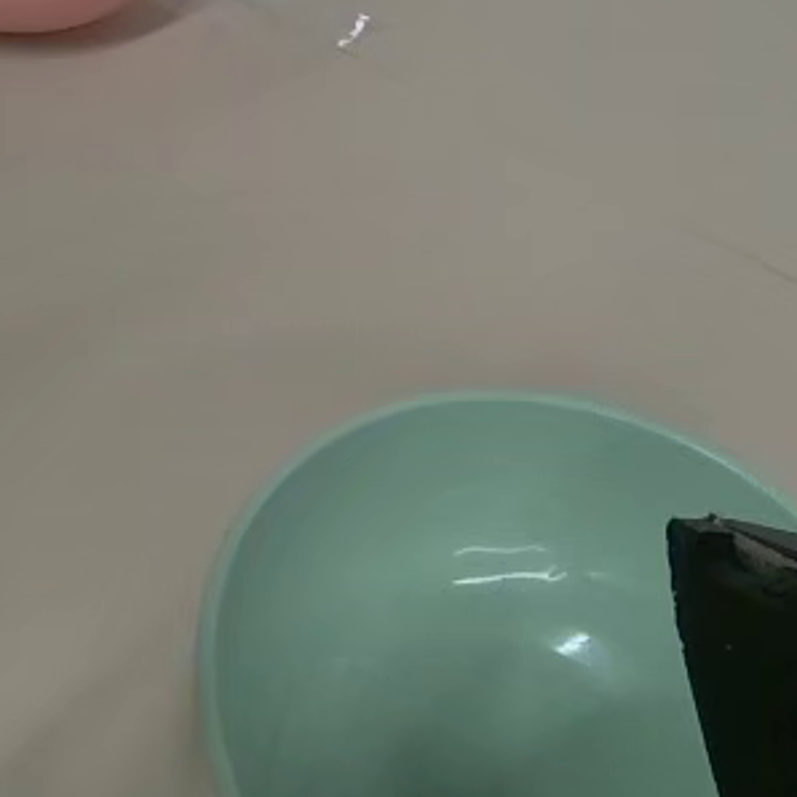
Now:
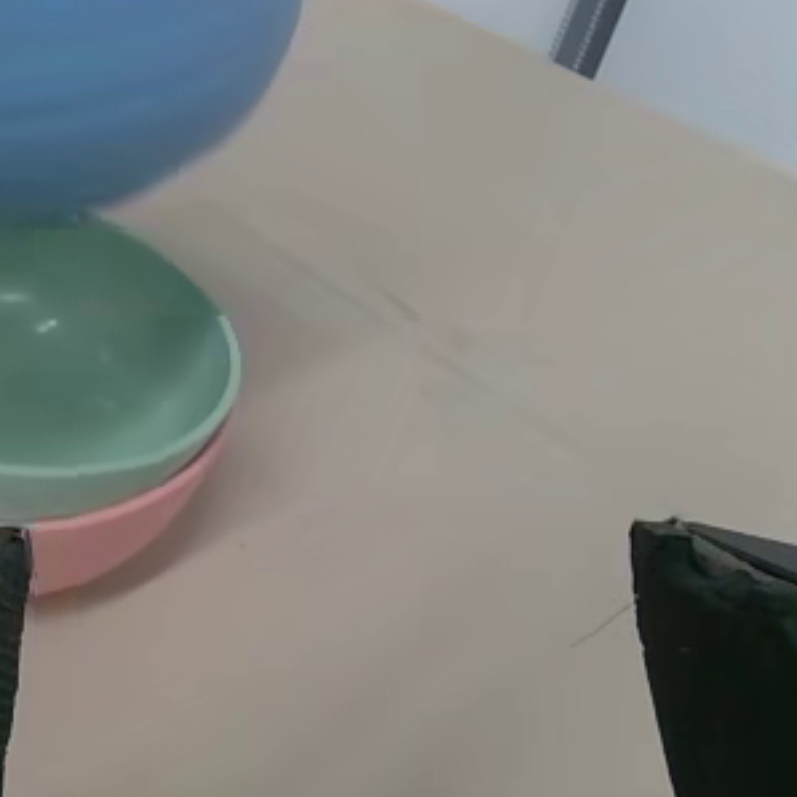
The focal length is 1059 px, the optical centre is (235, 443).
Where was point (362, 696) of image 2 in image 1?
[122, 291]
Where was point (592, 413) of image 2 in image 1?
[388, 59]
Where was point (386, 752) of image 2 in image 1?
[139, 331]
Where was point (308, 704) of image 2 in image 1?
[69, 300]
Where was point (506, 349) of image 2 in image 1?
[308, 11]
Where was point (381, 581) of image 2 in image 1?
[152, 205]
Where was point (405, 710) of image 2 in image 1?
[162, 299]
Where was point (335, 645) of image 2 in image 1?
[100, 255]
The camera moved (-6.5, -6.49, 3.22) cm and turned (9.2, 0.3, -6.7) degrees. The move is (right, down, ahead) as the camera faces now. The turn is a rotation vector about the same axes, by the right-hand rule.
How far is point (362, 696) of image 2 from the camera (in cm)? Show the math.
Same point in image 1: (122, 291)
Lens distortion: small
With the camera's turn undone = (122, 291) rotated by (-9.2, -0.3, 6.7) degrees = (126, 449)
Parallax in y = 449 − 696 = -247 px
Pixels from centre = 449 − 443 = 6 px
Depth = (focal length × move down − pixels from centre × move ahead) ÷ parallax = (1059 × (-6.49) − 6 × 3.22) ÷ (-247) = (-6872.91 − 19.32) ÷ (-247) = -6892.23 ÷ (-247) = 27.9 cm
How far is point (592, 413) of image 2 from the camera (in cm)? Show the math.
Same point in image 1: (388, 59)
Lens distortion: small
With the camera's turn undone = (388, 59) rotated by (-9.2, -0.3, 6.7) degrees = (408, 261)
Parallax in x = 408 − 592 = -184 px
Pixels from centre = 408 − 235 = 173 px
Depth = (focal length × move right − pixels from centre × move ahead) ÷ parallax = (1059 × (-6.5) − 173 × 3.22) ÷ (-184) = (-6883.5 − 557.06) ÷ (-184) = -7440.56 ÷ (-184) = 40.4 cm
